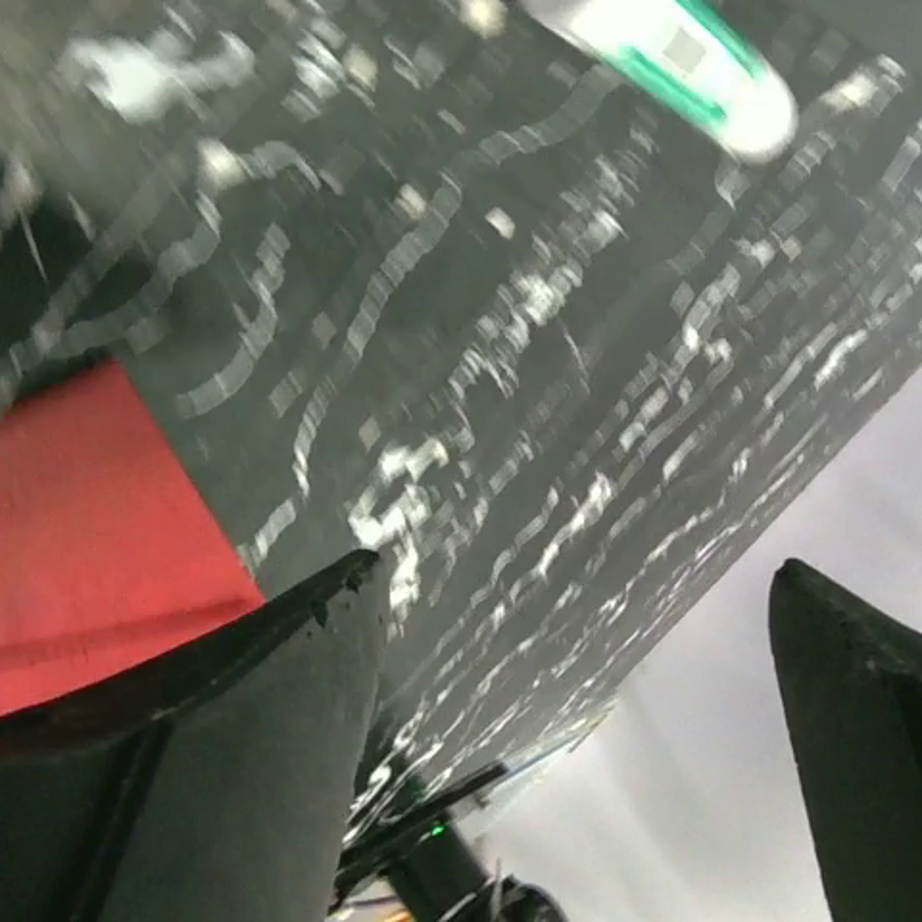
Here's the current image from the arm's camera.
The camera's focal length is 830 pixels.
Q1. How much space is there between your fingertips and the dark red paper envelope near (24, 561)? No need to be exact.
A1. about 0.10 m

